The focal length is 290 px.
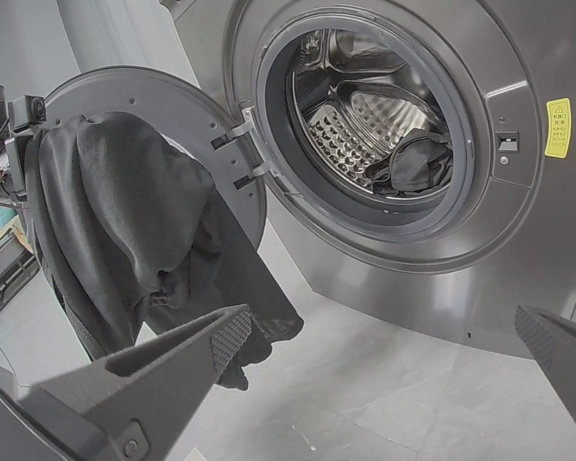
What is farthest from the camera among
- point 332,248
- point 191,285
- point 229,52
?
point 332,248

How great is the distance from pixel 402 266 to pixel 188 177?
336mm

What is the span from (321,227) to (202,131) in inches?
10.32

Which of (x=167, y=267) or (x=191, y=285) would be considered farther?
(x=191, y=285)

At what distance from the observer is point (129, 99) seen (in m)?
0.39

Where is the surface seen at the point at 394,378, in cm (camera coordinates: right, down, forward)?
(19.7, 31.3, 54.2)

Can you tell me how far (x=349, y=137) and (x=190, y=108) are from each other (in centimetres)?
38.4

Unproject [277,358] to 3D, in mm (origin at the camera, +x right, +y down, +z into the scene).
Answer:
(-39, 320, 724)

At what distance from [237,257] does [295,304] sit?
52.4 cm

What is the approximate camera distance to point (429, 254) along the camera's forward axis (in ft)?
1.23

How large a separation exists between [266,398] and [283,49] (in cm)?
69.5

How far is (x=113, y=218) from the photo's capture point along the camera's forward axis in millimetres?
237

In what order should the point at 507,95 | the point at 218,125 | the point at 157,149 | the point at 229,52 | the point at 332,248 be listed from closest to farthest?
the point at 507,95 → the point at 157,149 → the point at 229,52 → the point at 218,125 → the point at 332,248

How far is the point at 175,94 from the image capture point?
0.40 meters

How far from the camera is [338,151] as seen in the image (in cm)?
64.9

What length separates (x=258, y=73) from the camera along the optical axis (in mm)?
363

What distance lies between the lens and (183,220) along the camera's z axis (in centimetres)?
27.1

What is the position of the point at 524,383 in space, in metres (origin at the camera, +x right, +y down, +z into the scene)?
(0.395, 0.310, 0.385)

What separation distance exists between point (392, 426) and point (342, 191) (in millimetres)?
454

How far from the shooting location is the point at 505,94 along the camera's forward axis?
171 millimetres

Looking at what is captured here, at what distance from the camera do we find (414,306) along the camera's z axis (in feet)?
1.64

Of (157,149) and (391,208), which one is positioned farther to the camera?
(391,208)

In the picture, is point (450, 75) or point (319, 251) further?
point (319, 251)
